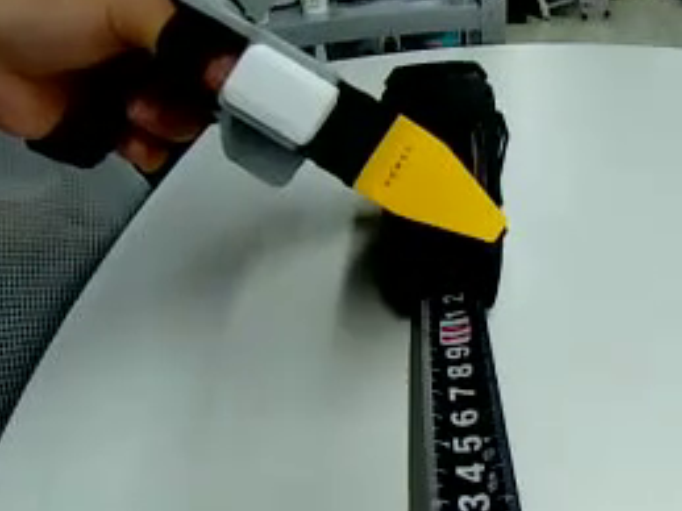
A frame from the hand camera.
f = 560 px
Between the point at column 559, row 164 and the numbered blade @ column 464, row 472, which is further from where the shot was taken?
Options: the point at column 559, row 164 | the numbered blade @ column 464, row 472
the point at column 559, row 164

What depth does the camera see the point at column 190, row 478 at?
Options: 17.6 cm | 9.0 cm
17.6 cm

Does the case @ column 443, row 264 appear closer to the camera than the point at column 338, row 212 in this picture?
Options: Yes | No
Yes

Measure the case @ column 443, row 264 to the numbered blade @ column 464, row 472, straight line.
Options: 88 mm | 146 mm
88 mm

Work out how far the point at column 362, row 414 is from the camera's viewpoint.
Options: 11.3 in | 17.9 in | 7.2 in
7.2 in

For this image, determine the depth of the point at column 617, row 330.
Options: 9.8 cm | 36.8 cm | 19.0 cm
19.0 cm

